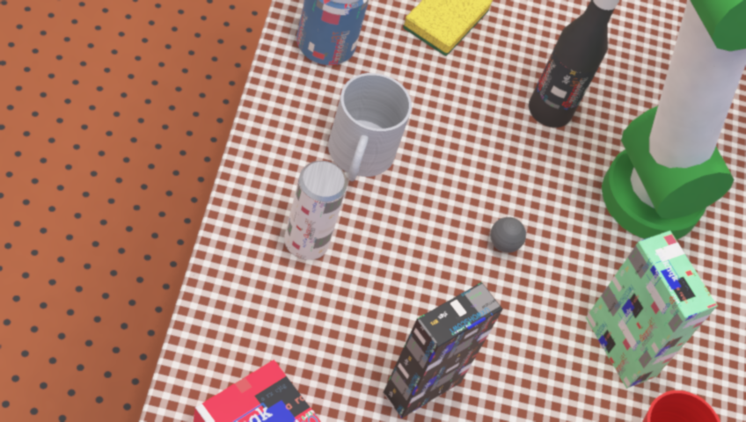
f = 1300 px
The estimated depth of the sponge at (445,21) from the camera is 6 ft.
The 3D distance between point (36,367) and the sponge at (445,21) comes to 3 ft.
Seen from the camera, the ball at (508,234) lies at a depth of 5 ft.
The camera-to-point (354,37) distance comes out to 5 ft.
